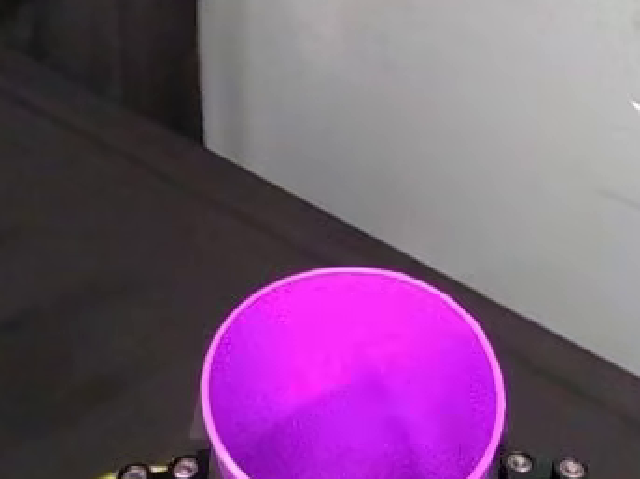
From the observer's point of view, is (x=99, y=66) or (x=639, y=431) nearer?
(x=639, y=431)

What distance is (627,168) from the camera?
25.59 inches

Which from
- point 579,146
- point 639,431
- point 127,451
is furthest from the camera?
point 579,146

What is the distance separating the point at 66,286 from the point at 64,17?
1.575ft

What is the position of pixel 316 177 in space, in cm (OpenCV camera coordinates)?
(-0.5, -8.0, 94.1)

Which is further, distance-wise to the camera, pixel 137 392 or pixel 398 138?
pixel 398 138

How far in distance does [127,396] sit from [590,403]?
0.250m

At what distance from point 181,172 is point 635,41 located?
15.17 inches

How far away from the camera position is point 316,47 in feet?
2.770

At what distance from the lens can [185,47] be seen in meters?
0.829

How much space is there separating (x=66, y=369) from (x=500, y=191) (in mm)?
490

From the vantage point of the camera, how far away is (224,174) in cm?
57.8

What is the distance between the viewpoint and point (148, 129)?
633mm

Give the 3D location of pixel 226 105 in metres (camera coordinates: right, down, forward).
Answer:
(-0.130, -0.187, 1.006)

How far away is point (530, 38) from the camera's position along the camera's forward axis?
0.660m

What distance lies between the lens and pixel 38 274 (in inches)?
18.46

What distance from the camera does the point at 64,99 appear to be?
0.669 meters

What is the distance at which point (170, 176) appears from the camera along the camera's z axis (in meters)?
0.574

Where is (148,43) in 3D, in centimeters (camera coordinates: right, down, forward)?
(-20.1, -23.0, 84.0)

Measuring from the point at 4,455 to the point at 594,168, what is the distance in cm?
53.8

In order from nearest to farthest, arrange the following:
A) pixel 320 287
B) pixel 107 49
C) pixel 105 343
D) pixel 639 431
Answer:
pixel 320 287 < pixel 639 431 < pixel 105 343 < pixel 107 49

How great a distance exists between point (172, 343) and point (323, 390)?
259 millimetres

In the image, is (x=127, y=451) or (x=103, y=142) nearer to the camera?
(x=127, y=451)
